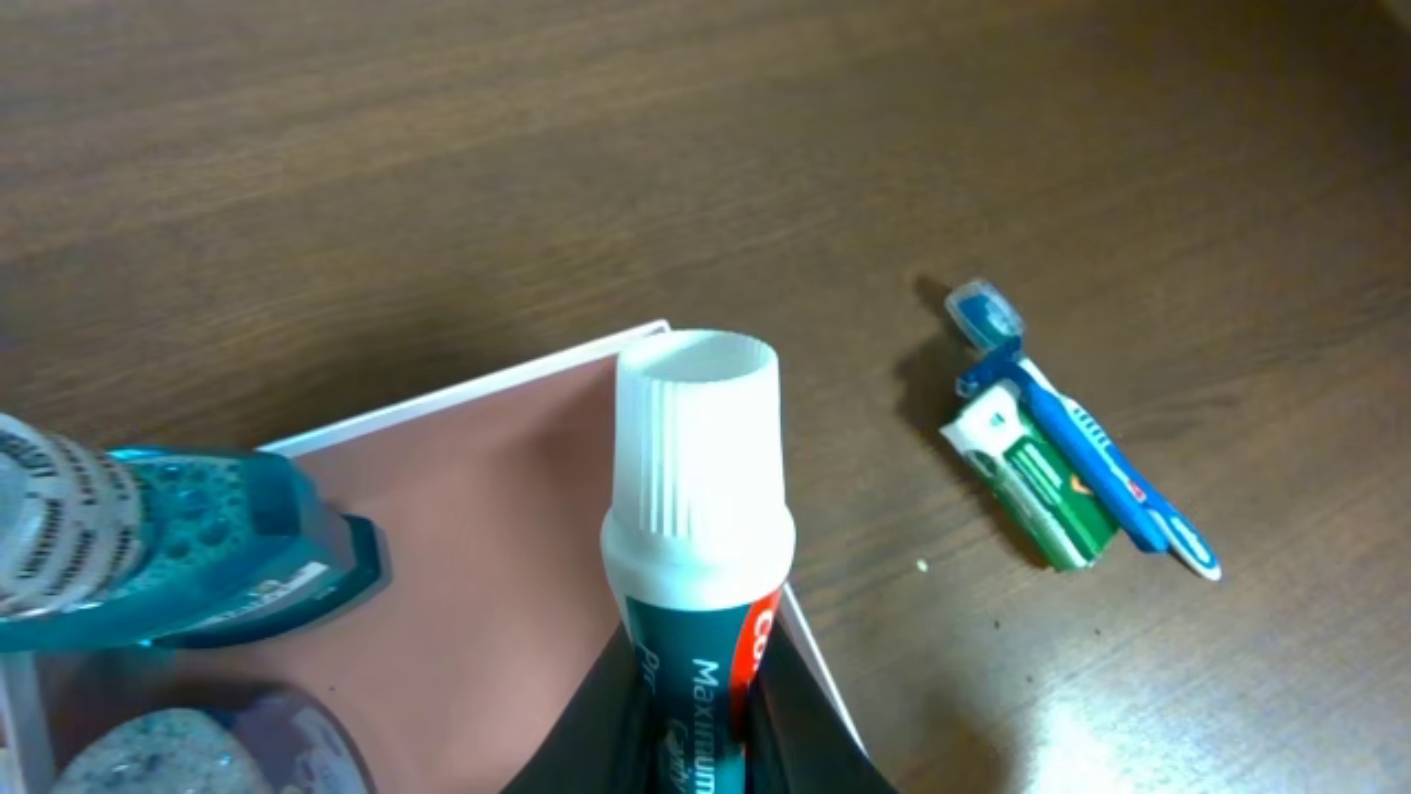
**If the photo were rotated 180 degrees, would the round white cap @ [697, 466] be to the right or left of the teal mouthwash bottle @ [173, 548]? Format: JSON**
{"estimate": "left"}

**Measuring how far the teal mouthwash bottle @ [173, 548] is from the round white cap @ [697, 466], with the tape's end hooked on the teal mouthwash bottle @ [173, 548], which way does the tape run across the photo: right or left? Format: JSON**
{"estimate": "right"}

**If a ripple spread out evenly in all directions from the camera, which object would it pass second, the teal mouthwash bottle @ [173, 548] or the round white cap @ [697, 466]? Format: JSON**
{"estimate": "the teal mouthwash bottle"}

**Should the photographer's focus distance for the round white cap @ [697, 466] be set farther or nearer compared with that for the teal mouthwash bottle @ [173, 548]? Format: JSON**
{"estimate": "nearer"}

